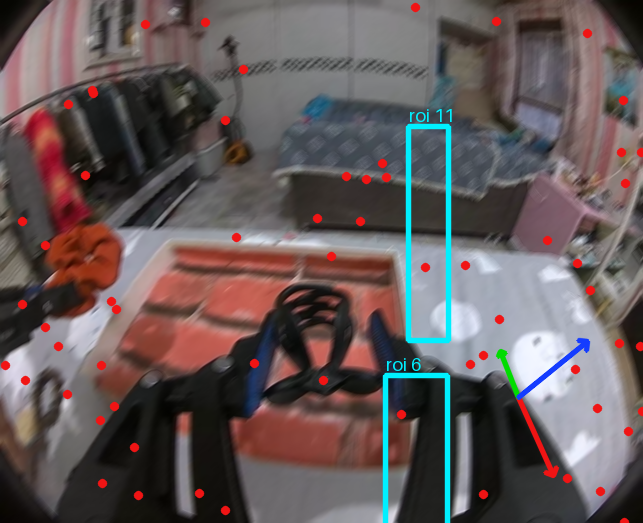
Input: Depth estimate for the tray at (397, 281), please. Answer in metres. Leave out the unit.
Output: 0.27
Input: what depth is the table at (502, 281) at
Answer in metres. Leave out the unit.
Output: 0.28
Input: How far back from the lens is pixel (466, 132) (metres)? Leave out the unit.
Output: 2.11
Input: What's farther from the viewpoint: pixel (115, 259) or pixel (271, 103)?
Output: pixel (271, 103)
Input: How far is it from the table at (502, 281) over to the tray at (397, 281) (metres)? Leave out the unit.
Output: 0.17
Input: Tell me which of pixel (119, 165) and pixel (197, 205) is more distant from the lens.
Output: pixel (197, 205)
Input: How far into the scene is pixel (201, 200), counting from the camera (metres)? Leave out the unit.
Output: 2.15
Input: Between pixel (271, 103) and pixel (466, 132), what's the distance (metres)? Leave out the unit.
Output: 2.45
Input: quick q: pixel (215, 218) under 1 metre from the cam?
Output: No
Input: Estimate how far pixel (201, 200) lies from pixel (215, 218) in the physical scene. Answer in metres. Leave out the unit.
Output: 0.45
